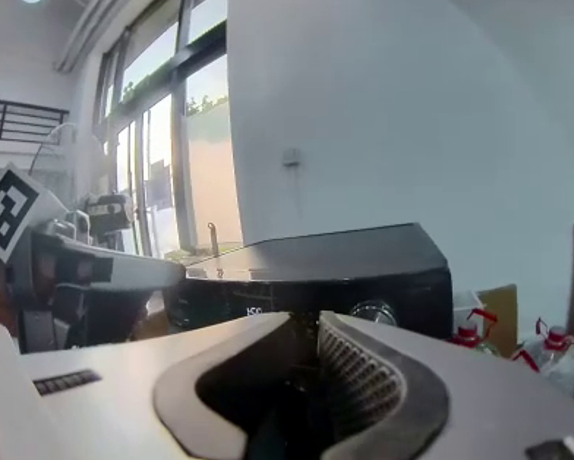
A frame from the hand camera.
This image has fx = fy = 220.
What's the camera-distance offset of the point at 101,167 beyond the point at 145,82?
55.3 centimeters farther.
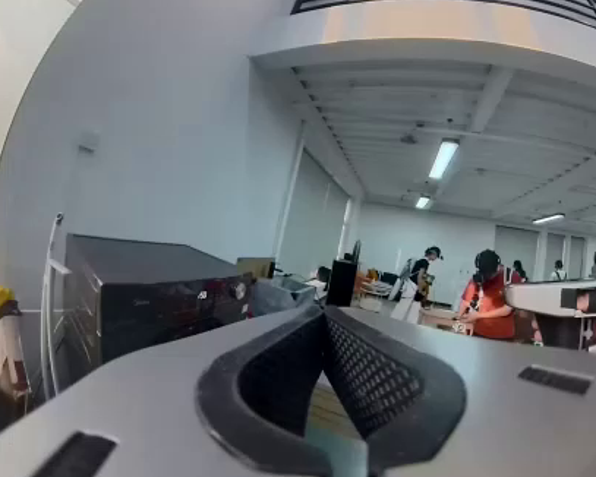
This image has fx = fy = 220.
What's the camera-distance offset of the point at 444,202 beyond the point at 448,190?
99.3 centimeters farther.
